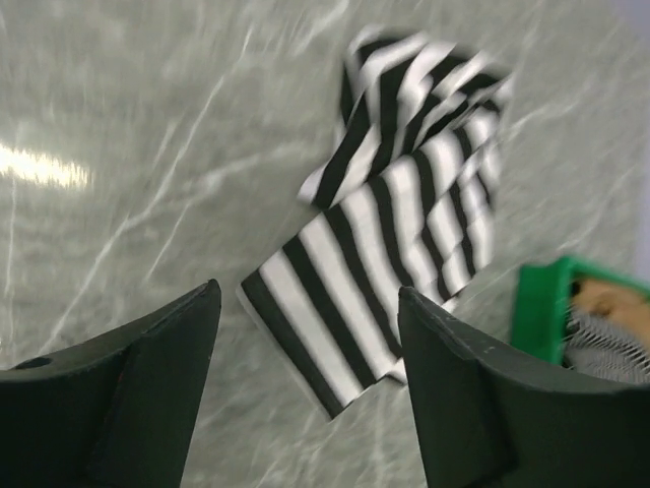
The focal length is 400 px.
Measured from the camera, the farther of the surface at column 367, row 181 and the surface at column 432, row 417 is the surface at column 367, row 181.
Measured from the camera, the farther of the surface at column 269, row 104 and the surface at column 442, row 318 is the surface at column 269, row 104.
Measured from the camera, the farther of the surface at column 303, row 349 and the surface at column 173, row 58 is the surface at column 303, row 349.
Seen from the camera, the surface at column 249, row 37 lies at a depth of 30 cm.
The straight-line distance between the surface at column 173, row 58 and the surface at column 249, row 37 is 6 cm.
